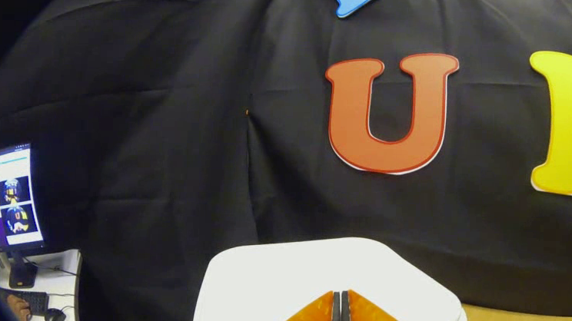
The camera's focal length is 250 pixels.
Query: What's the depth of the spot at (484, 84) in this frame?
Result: About 0.317 meters.
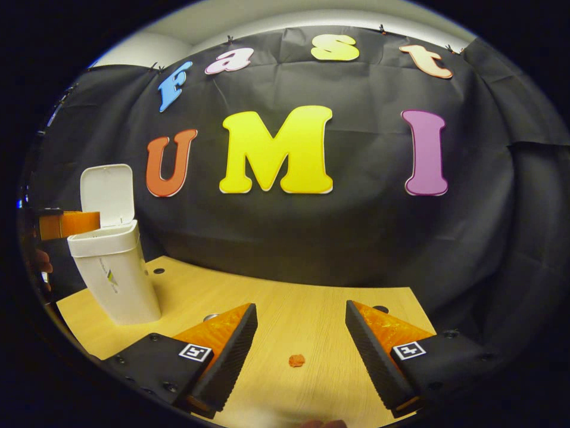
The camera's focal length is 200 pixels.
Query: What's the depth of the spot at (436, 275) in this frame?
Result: About 0.464 meters.
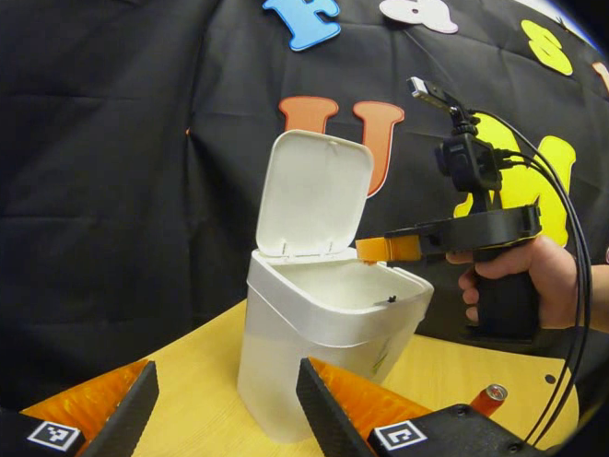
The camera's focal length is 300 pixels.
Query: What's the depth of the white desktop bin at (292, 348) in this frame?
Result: About 0.281 meters.
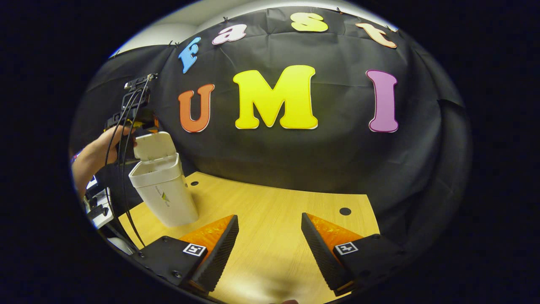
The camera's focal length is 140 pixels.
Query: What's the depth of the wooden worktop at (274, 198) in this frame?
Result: About 0.591 meters.
